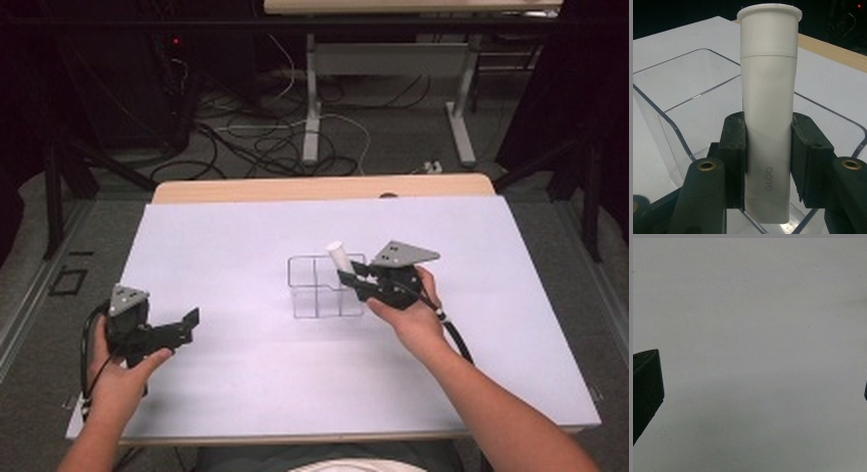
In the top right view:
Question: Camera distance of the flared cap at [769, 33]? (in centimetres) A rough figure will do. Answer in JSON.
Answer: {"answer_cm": 8}

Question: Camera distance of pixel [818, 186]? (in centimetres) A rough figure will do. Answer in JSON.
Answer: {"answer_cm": 8}

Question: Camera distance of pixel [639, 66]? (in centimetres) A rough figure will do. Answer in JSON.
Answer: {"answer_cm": 36}

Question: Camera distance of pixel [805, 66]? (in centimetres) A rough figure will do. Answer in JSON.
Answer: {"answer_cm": 35}

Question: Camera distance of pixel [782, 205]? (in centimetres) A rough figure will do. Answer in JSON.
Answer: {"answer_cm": 10}

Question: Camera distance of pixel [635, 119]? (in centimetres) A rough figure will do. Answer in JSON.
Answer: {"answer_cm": 26}

